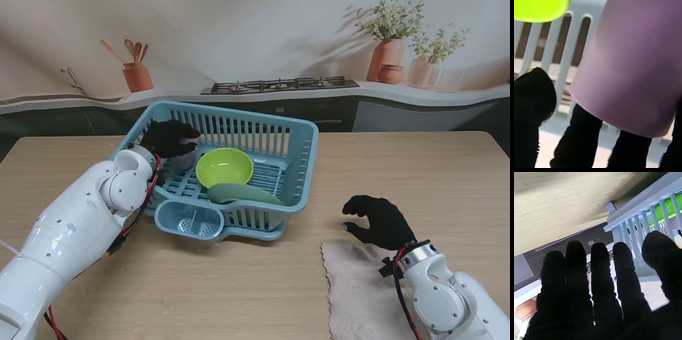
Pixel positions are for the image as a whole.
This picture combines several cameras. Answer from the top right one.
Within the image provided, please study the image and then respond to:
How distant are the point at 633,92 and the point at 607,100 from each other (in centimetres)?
1.3

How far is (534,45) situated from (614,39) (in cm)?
14.9

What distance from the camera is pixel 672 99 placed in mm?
107

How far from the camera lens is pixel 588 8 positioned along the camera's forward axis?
22.7cm

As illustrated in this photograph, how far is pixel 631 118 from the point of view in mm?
106

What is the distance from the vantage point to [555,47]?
0.234 m

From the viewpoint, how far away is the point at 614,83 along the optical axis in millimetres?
104

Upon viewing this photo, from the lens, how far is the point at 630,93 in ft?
0.340

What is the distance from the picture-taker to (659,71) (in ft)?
0.332

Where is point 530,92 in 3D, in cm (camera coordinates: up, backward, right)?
(-0.4, -9.0, -2.7)

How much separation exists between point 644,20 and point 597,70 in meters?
0.031

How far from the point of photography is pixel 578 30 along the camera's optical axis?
0.227 meters

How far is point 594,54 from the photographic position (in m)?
0.110

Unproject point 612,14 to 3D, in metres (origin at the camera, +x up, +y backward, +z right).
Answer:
(0.033, -0.105, 0.007)

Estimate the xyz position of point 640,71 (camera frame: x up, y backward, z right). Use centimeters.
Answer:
(0.6, -10.1, 1.9)
